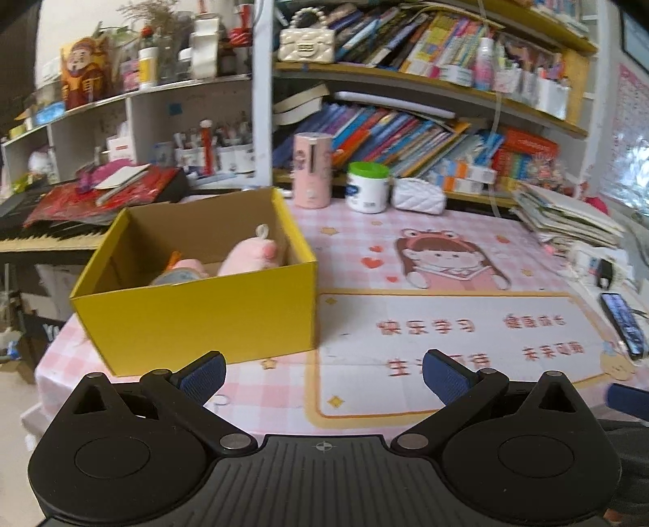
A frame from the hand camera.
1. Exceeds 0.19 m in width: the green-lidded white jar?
no
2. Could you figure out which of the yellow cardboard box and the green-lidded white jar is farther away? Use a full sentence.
Of the yellow cardboard box and the green-lidded white jar, the more remote from the camera is the green-lidded white jar.
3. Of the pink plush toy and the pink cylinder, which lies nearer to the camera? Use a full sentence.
From the camera's viewpoint, the closer of the pink plush toy and the pink cylinder is the pink plush toy.
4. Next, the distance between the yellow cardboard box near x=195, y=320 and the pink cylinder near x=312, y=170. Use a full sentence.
The yellow cardboard box and the pink cylinder are 0.455 m apart.
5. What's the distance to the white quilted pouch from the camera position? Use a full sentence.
The depth at the white quilted pouch is 0.660 m.
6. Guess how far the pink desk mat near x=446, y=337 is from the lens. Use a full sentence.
The pink desk mat is at a depth of 0.366 m.
